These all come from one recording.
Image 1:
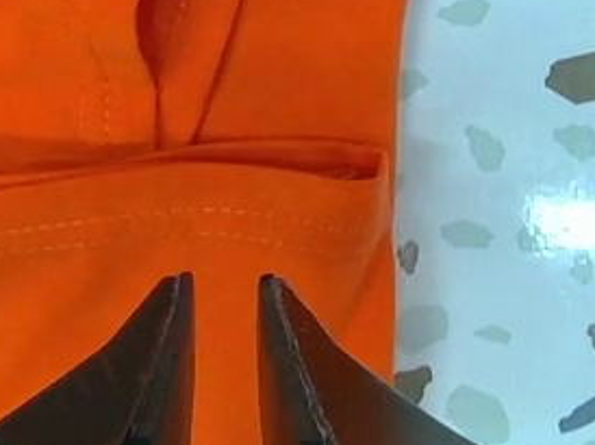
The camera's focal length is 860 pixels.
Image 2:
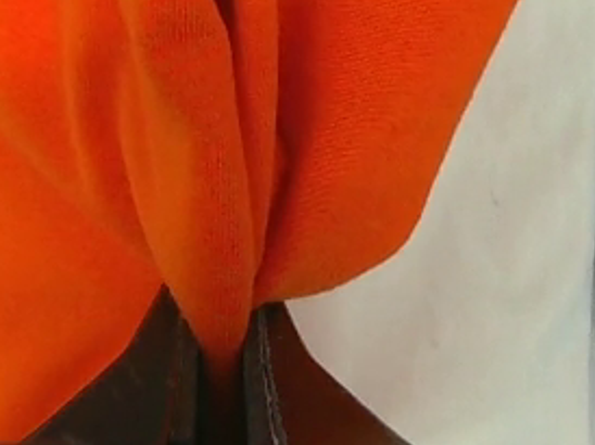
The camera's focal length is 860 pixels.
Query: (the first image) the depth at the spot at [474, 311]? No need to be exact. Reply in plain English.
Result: Roughly 8 inches.
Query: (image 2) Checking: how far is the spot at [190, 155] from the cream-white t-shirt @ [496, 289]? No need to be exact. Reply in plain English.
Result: Just about 8 inches.
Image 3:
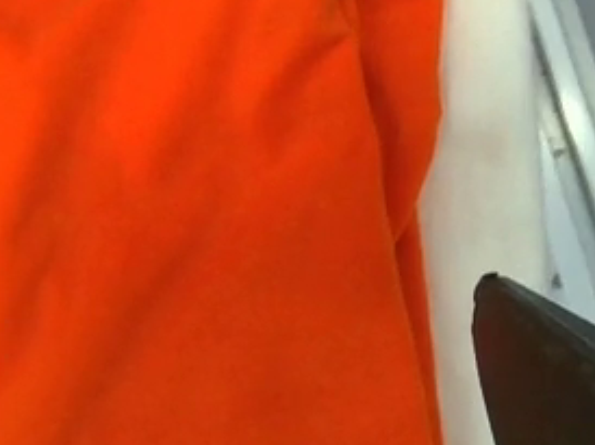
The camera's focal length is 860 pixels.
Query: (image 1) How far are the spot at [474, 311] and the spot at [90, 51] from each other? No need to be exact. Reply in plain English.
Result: approx 4 inches
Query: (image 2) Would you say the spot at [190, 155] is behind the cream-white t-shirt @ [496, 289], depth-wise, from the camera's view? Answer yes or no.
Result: No
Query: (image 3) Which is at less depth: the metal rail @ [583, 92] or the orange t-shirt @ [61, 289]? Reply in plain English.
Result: Closer: the orange t-shirt
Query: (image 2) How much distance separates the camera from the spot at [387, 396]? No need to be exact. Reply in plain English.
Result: The camera is 11 inches from the spot at [387, 396].
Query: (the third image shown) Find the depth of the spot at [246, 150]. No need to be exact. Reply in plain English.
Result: Maybe 10 inches.
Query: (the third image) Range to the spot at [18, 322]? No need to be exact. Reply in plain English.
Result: Roughly 10 inches from the viewpoint.
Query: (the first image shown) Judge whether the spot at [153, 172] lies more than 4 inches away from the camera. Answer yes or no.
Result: Yes
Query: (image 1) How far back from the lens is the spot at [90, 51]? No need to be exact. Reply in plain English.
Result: Its depth is about 7 inches.
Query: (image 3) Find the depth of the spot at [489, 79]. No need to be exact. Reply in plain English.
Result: I'd estimate 10 inches.
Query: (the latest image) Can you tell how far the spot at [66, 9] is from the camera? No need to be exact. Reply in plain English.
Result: That's 10 inches.
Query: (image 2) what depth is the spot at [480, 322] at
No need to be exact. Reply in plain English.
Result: 11 inches or so.
